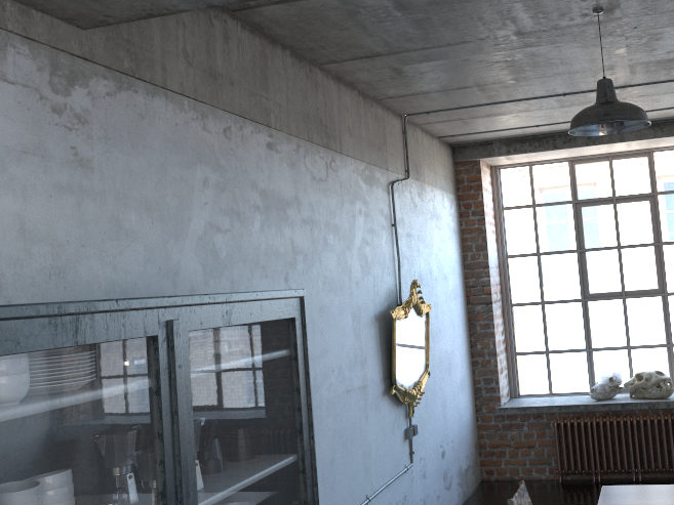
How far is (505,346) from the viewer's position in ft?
36.2

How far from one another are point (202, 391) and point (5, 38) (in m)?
1.46

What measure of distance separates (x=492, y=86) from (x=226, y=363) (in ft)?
15.5

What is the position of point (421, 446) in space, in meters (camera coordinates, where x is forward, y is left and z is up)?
(8.16, -0.75, -1.73)

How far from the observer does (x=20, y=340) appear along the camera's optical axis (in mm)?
2411

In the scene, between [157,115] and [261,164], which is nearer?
[157,115]

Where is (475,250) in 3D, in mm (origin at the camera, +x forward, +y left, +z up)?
(10541, -1617, 24)

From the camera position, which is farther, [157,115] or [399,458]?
[399,458]

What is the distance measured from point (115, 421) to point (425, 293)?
6143mm

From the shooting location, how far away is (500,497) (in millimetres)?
9590

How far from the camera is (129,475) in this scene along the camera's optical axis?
9.41ft

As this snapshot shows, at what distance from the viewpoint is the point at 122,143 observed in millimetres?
4012

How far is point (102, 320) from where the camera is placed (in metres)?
2.75

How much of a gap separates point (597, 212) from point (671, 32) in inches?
192

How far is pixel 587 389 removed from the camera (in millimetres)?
10835

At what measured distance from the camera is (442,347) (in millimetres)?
9254

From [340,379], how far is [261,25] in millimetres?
2459

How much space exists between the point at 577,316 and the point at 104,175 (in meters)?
8.10

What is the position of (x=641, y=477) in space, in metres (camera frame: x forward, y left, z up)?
(9.86, -3.33, -2.47)

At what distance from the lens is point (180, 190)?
4.45 m

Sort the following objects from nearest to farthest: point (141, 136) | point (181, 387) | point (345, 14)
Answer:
point (181, 387)
point (141, 136)
point (345, 14)

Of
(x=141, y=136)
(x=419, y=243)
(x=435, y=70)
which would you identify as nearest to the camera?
(x=141, y=136)

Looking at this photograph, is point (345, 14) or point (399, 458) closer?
point (345, 14)
